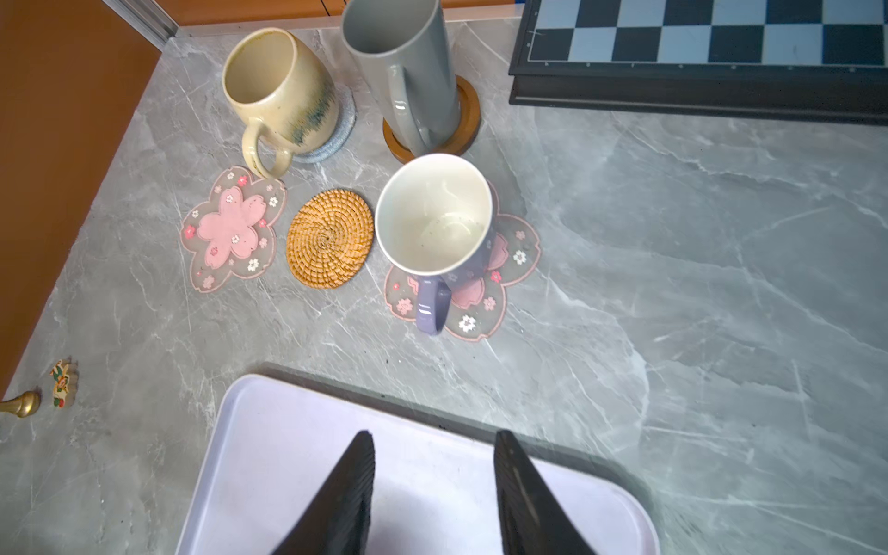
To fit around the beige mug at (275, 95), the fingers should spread 97 millimetres.
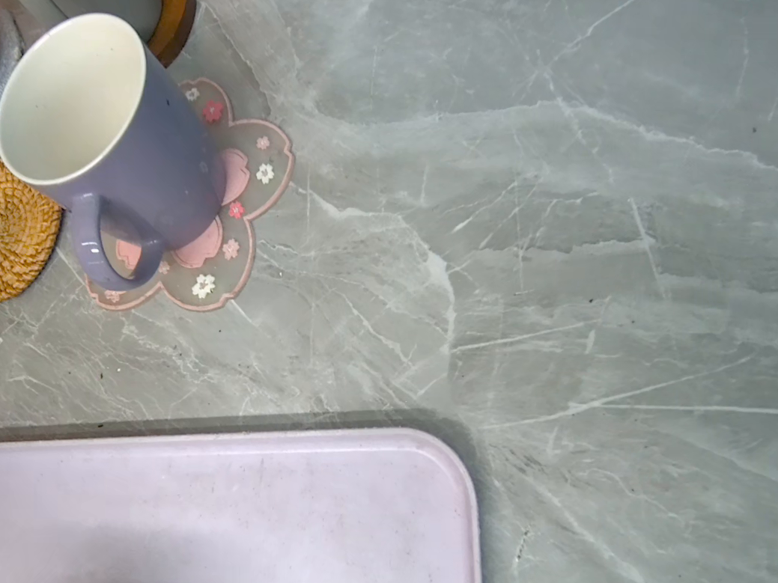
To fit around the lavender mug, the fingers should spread 80 millimetres.
